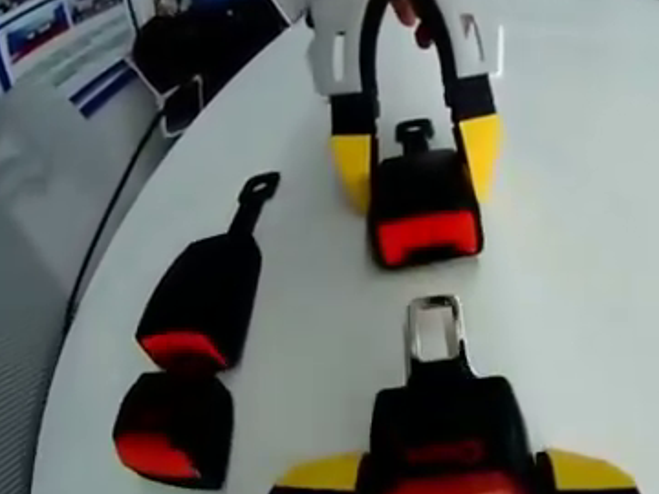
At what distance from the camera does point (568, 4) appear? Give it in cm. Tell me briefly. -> Depth: 59.9 cm.
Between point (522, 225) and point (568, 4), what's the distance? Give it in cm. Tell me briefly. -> Straight line: 77.3 cm.
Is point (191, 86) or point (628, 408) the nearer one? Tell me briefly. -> Going with point (628, 408).
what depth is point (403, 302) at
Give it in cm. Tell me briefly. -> I'd say 17.0 cm.
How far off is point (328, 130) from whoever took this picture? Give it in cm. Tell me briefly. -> Roughly 31.9 cm.
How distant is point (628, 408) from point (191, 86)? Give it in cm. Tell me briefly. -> About 189.6 cm apart.
